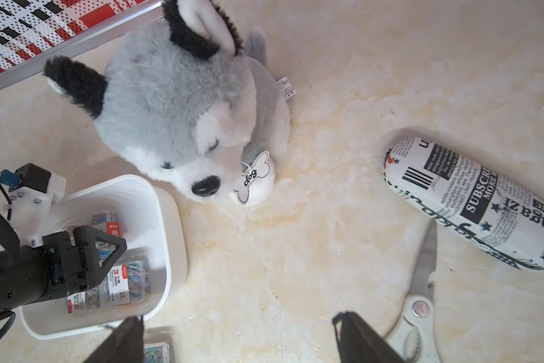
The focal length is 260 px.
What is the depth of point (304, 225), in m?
0.322
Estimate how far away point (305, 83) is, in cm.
34.2
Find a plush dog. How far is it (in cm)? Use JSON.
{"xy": [185, 105], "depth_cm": 15.0}
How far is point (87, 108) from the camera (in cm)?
16.7
